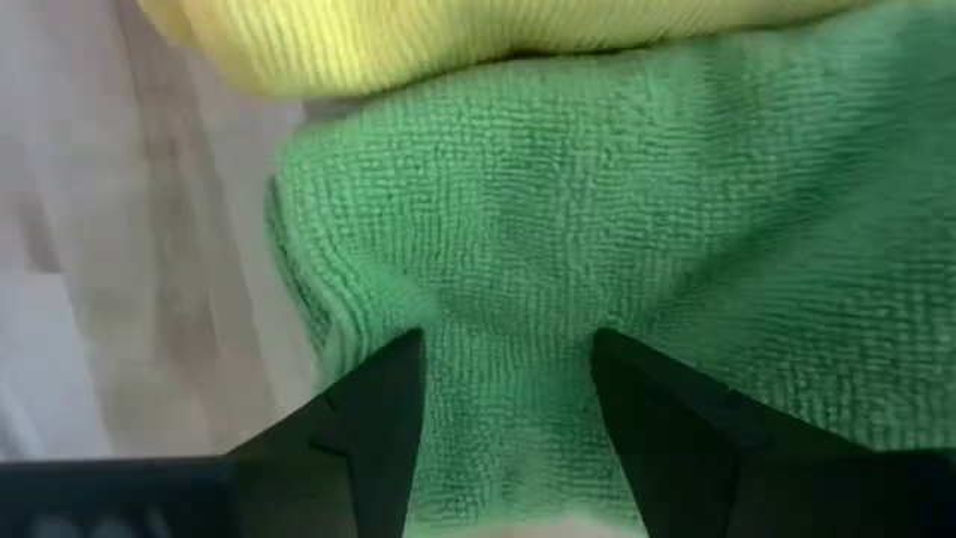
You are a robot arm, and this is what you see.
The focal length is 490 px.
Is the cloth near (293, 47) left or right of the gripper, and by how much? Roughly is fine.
Left 4 cm.
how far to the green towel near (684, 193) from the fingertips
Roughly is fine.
5 cm.
